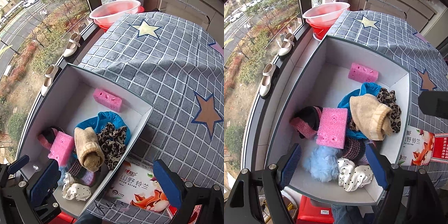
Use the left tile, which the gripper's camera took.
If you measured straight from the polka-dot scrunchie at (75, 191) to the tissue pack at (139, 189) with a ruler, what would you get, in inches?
About 5.3 inches.
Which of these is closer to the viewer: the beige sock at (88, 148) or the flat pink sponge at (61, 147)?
The beige sock.
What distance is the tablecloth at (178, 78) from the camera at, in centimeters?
About 26.7 centimeters.
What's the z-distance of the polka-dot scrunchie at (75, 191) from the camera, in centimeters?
About 21.4 centimeters.
